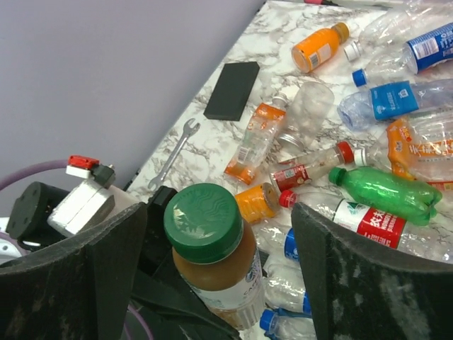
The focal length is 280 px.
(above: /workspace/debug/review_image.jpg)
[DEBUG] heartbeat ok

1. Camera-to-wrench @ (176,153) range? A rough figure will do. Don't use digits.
Seventy-four centimetres.
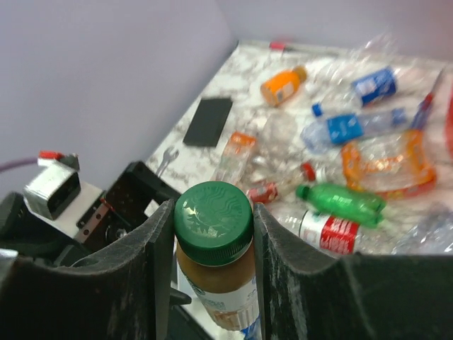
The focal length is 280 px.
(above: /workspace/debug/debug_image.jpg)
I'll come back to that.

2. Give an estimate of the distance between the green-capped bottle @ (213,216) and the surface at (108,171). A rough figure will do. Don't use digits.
Seventy-six centimetres.
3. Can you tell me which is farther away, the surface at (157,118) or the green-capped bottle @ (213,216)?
The surface at (157,118).
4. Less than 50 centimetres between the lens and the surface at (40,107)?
Nope.
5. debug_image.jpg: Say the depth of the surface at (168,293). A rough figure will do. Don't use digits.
Twelve centimetres.
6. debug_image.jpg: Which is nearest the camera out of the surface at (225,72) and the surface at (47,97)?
The surface at (47,97).
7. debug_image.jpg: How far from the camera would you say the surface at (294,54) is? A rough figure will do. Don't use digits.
Seventy-nine centimetres.
